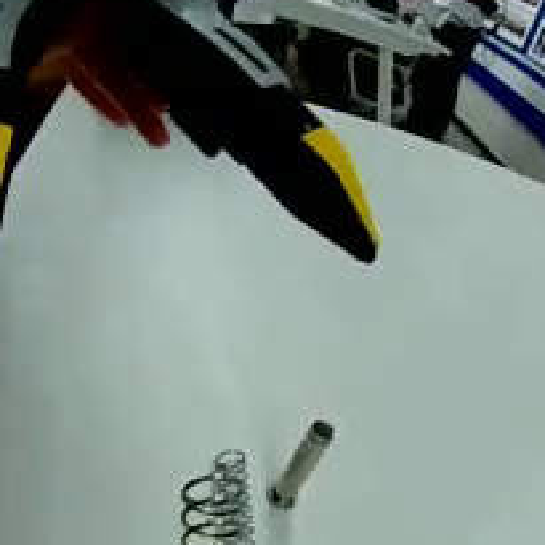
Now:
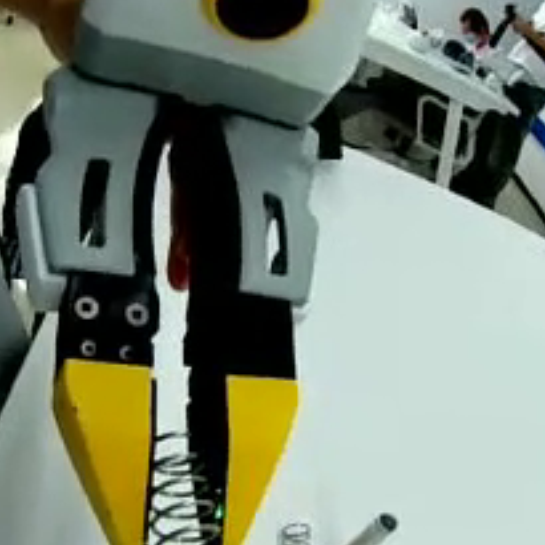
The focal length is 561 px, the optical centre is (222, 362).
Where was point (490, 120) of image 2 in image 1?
[423, 65]
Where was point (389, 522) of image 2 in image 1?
[324, 430]
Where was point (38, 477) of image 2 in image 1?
out of view
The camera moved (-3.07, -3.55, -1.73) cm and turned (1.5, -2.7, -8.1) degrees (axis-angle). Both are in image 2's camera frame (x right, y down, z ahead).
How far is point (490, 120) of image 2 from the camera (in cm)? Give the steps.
In image 1: (423, 65)
Lens distortion: too large to triangulate
Depth by eye: about 209.7 cm
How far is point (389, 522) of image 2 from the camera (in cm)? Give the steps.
In image 1: (324, 430)
Lens distortion: too large to triangulate
Depth by eye: about 26.3 cm
